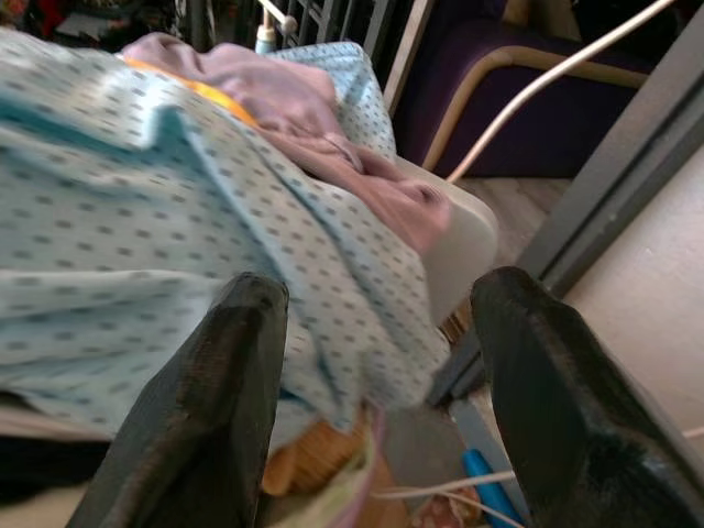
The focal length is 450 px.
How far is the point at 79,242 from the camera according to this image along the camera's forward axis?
143 millimetres

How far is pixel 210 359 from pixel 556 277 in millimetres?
676

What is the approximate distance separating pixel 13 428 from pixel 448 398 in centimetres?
82.2

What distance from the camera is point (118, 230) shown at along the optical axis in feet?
0.484

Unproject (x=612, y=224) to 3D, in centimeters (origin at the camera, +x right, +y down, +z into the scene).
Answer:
(34.7, -4.6, 59.0)

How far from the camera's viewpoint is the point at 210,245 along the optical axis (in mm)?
162

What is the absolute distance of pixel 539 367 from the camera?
71 mm

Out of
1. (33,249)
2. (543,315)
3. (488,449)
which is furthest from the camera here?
(488,449)

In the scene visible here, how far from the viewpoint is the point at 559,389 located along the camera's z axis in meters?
0.064

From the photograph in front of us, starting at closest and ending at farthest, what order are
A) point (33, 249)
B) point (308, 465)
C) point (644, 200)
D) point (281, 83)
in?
1. point (33, 249)
2. point (308, 465)
3. point (281, 83)
4. point (644, 200)

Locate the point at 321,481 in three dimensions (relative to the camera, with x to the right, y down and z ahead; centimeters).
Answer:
(-1.5, 11.1, 22.2)

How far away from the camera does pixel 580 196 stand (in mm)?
600

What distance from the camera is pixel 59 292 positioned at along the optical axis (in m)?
0.133

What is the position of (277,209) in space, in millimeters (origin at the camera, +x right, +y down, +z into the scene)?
(-28, -19, 166)

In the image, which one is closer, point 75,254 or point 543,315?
point 543,315

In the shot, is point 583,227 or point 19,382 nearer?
point 19,382

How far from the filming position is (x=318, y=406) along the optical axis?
181mm

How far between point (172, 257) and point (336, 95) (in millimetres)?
182

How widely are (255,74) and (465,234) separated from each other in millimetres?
186

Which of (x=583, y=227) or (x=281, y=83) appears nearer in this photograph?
(x=281, y=83)

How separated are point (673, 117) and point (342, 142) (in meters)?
0.466

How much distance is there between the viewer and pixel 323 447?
217 mm

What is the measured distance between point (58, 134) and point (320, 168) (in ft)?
0.325
